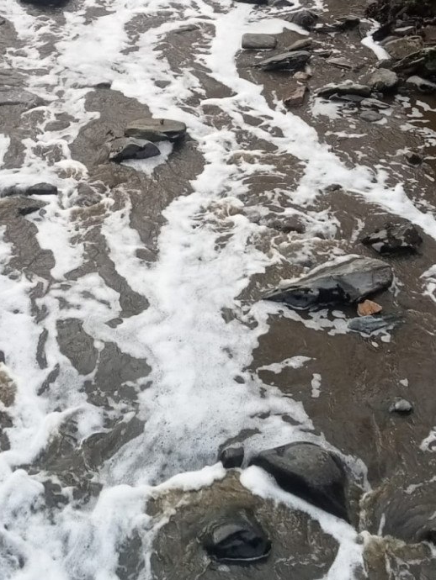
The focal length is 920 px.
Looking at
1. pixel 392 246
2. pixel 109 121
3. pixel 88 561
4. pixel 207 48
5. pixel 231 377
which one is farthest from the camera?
pixel 207 48

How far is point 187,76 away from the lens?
7.79 metres

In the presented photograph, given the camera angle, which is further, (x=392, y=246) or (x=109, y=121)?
(x=109, y=121)

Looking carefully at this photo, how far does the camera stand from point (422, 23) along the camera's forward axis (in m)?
8.42

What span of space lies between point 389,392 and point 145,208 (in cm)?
212

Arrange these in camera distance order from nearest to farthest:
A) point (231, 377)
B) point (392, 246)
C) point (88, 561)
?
point (88, 561), point (231, 377), point (392, 246)

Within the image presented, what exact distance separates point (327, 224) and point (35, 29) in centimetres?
401

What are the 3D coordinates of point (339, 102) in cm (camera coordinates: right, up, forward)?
(100, 154, 744)

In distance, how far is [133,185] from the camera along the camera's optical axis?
635 cm

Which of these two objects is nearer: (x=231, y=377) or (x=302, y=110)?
(x=231, y=377)

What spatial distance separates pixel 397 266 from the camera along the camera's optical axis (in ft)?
18.7

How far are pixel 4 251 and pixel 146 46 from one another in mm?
3363

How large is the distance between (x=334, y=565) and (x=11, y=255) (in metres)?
2.69

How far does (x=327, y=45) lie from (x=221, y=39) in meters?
0.99

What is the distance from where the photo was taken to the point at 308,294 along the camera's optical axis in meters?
5.36

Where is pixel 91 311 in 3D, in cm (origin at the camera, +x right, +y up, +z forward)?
(-72, -11, 527)

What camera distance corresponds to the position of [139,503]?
4230mm

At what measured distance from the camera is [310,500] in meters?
4.32

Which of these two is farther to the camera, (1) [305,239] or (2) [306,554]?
(1) [305,239]

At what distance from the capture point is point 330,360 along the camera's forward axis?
503 cm

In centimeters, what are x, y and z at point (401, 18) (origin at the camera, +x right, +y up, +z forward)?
(174, 255, 847)

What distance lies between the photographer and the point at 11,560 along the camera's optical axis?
13.0 ft

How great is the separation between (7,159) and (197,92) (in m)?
1.83
